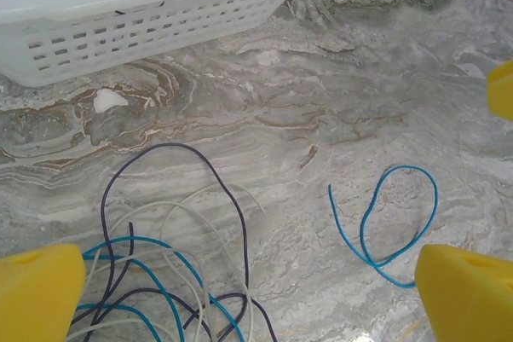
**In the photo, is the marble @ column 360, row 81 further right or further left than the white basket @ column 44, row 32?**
Right.

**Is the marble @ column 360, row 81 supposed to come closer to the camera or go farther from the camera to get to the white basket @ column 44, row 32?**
Closer.

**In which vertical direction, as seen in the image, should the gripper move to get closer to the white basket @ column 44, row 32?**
Up.

